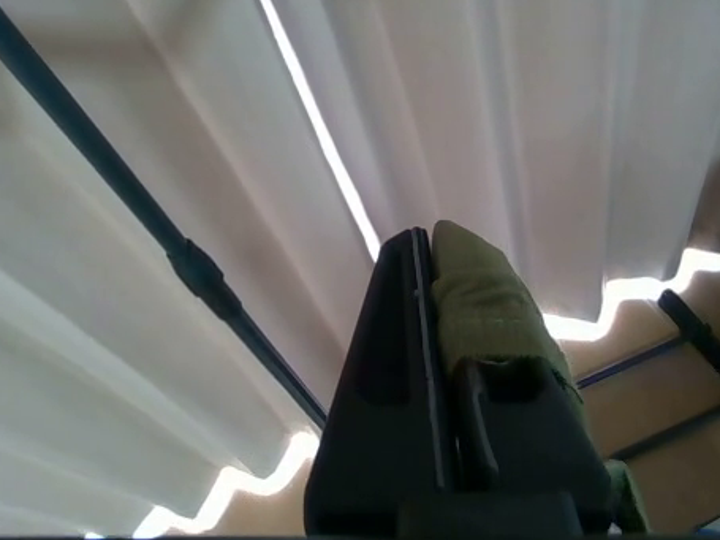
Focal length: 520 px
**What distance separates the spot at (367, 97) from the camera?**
52.9 cm.

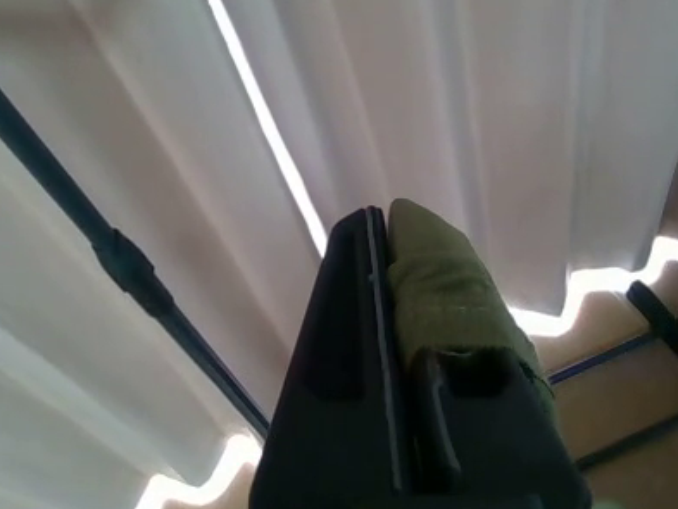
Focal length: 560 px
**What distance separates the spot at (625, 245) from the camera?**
101.2 cm.

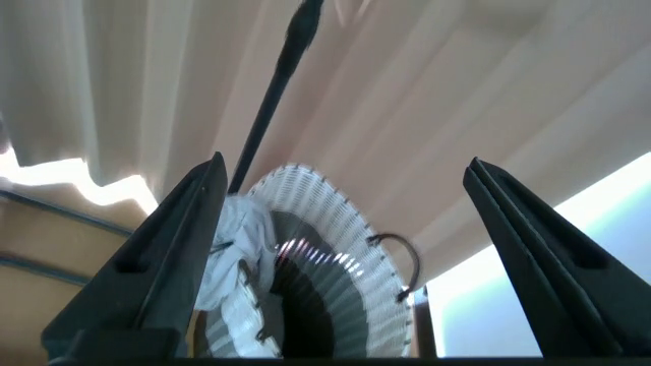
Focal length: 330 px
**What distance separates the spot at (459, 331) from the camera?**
102.0 cm.

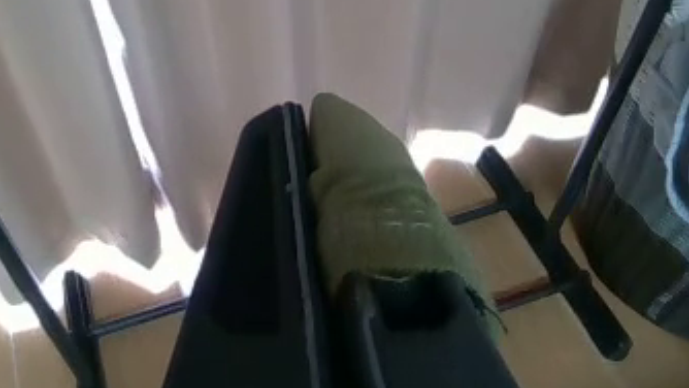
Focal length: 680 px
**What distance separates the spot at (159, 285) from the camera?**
102.7 cm.

